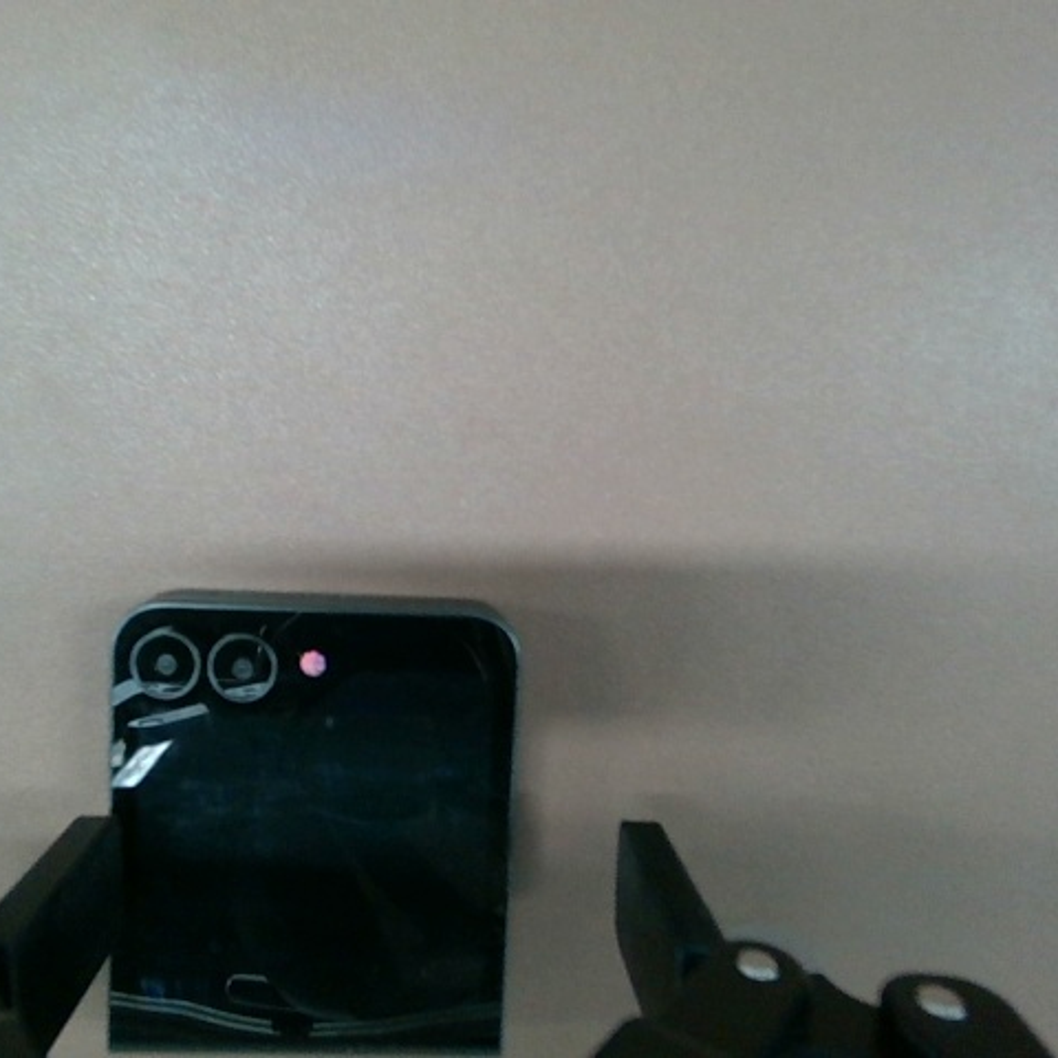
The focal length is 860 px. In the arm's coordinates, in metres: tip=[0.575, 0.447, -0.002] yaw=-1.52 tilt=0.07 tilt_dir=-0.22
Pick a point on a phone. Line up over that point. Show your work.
Phone: at (311, 743)
Spot straight below the gripper: (376, 842)
Error right in the image ≈ -0.010 m
Error up in the image ≈ 0.025 m
Image right, in the arm's axes = (cos(yaw), sin(yaw)) = (cos(-1.52), sin(-1.52)) = (0.051, -0.999)
Image up, in the arm's axes = (-sin(yaw), cos(yaw)) = (0.999, 0.051)
Move = error right * image right + error up * image up = -0.010 * (0.051, -0.999) + 0.025 * (0.999, 0.051) = (0.024, 0.011) m
Target = tip + move = (0.575, 0.447) + (0.024, 0.011) = (0.599, 0.458) m
Length of the move = sqrt(0.024^2 + 0.011^2) = 0.026 m
Lined up already (within 0.02 m)? 0.026 >= 0.02, so no
